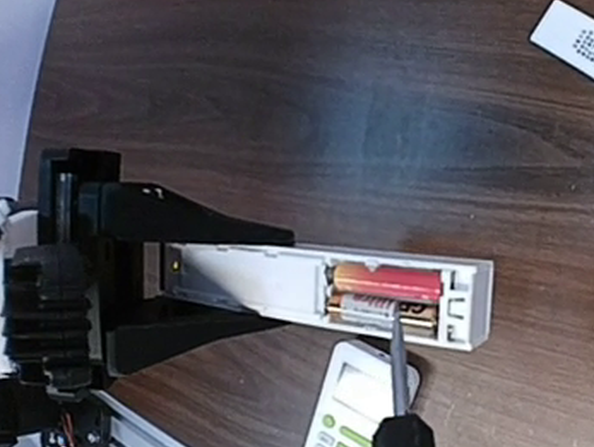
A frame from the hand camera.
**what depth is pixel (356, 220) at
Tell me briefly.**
About 0.363 meters.

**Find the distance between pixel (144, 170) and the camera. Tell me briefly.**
0.501 meters, roughly.

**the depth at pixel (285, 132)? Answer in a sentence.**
I'd say 0.403 meters.

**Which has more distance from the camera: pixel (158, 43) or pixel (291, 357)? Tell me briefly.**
Looks like pixel (158, 43).

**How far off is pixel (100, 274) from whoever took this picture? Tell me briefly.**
Estimated at 0.216 meters.

